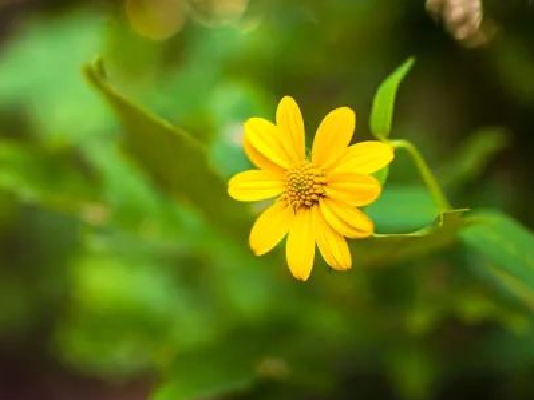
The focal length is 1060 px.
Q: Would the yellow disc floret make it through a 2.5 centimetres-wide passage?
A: yes
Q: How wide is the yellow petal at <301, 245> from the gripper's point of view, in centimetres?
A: roughly 0.7 centimetres
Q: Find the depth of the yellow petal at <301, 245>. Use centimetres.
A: roughly 27.6 centimetres
